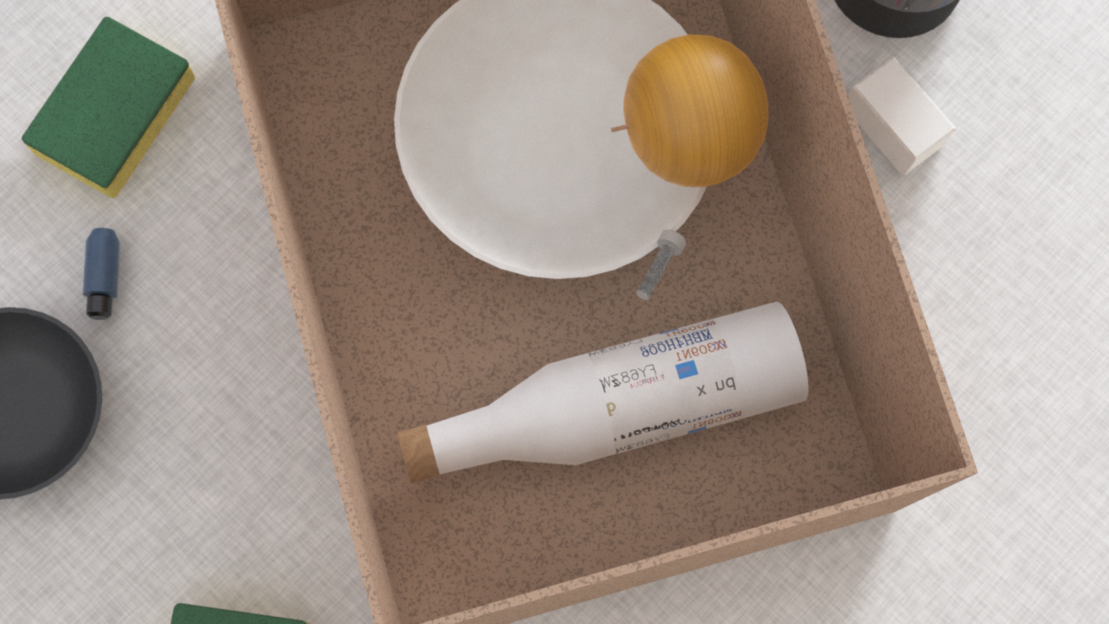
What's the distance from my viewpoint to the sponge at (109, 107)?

Roughly 96.3 centimetres.

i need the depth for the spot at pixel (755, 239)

I'd say 98.2 centimetres.

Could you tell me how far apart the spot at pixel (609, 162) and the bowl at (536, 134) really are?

Roughly 4.8 centimetres in a straight line.

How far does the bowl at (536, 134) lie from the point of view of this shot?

Approximately 98.9 centimetres.

